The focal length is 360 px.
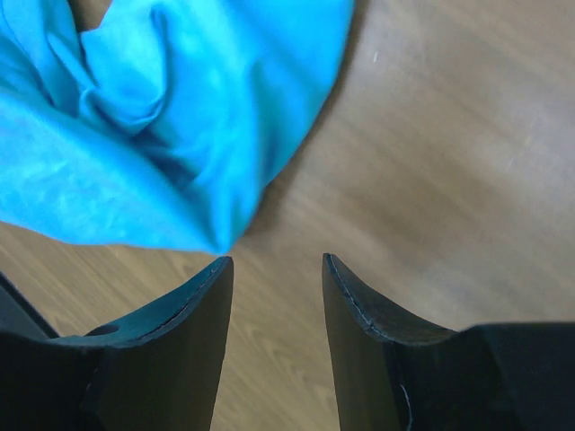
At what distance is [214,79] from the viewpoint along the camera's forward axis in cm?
18.0

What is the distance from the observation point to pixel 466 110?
16.6 centimetres

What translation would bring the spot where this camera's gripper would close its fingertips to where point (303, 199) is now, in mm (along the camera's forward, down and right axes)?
(62, -30, 13)

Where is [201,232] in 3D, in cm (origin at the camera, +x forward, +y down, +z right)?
(18.4, 0.7, -4.5)

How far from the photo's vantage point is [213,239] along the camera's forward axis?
0.19m

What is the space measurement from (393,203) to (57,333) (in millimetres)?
364

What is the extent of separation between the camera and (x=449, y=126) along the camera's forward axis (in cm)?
17.0

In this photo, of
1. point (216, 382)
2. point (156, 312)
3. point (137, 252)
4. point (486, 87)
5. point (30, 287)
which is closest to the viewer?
point (156, 312)

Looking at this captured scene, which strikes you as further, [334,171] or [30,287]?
[30,287]

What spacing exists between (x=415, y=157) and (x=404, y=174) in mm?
10

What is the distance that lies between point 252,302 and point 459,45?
0.630ft

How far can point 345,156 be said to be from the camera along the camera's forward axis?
195 millimetres

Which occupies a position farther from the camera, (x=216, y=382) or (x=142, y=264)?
(x=142, y=264)

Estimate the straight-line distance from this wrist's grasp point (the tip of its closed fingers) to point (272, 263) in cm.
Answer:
8.3

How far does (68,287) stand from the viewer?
0.33 meters

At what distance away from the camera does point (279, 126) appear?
7.22 inches

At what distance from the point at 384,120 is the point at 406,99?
1.4 centimetres

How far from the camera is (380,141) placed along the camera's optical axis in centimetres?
18.5

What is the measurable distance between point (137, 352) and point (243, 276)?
186 mm

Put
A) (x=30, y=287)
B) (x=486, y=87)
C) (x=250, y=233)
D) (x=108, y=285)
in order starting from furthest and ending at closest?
(x=30, y=287) > (x=108, y=285) > (x=250, y=233) > (x=486, y=87)

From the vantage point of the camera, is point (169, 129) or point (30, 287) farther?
point (30, 287)

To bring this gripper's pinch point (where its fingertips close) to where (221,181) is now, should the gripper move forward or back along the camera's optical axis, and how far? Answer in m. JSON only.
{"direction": "forward", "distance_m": 0.039}

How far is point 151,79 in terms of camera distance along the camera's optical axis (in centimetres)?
18.9

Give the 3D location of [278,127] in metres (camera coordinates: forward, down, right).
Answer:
(0.184, -0.047, -0.005)

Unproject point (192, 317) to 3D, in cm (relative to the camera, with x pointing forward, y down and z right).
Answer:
(9.0, 2.5, -2.5)

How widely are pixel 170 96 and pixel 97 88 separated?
0.148ft

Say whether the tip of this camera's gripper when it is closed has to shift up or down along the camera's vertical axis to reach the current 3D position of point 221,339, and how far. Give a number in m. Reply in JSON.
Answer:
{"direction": "down", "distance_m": 0.024}
